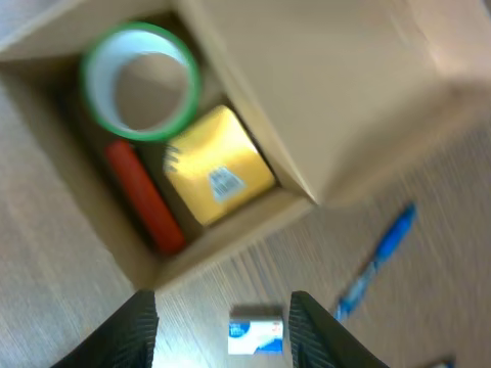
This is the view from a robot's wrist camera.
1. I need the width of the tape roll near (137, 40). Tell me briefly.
Around 0.091 meters, I'd say.
